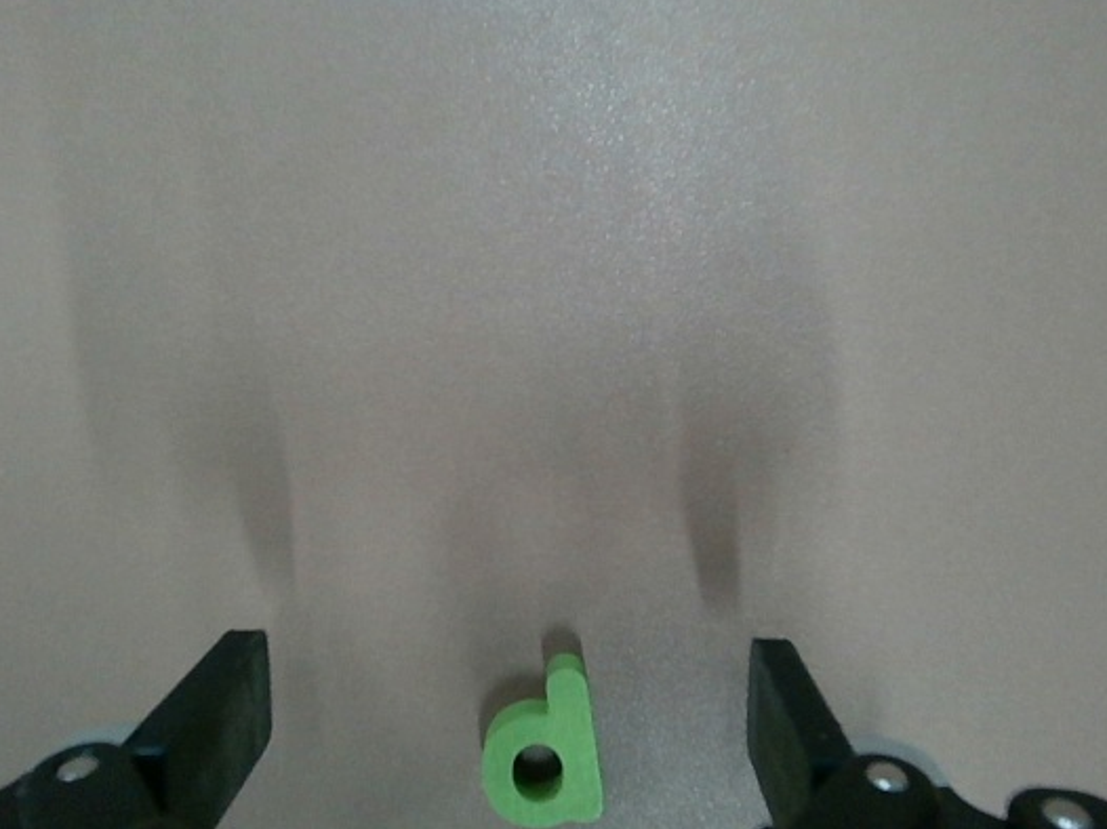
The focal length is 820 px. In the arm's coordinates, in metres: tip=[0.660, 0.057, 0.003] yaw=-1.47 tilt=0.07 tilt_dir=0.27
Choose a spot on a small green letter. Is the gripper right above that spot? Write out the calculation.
Small green letter: pixel (539, 790)
Spot straight below the gripper: (514, 659)
Error right in the picture ~ 0.005 m
Error up in the picture ~ -0.027 m
Picture right, in the arm's axes = (cos(yaw), sin(yaw)) = (cos(-1.47), sin(-1.47)) = (0.101, -0.995)
Picture up, in the arm's axes = (-sin(yaw), cos(yaw)) = (0.995, 0.101)
Move = error right * picture right + error up * picture up = 0.005 * (0.101, -0.995) + (-0.027) * (0.995, 0.101) = (-0.026, -0.008) m
Goal = tip + move = (0.660, 0.057) + (-0.026, -0.008) = (0.634, 0.049) m
Distance to move = sqrt((-0.026)**2 + (-0.008)**2) = 0.027 m
Lined up (within 0.02 m)? 0.027 >= 0.02, so no
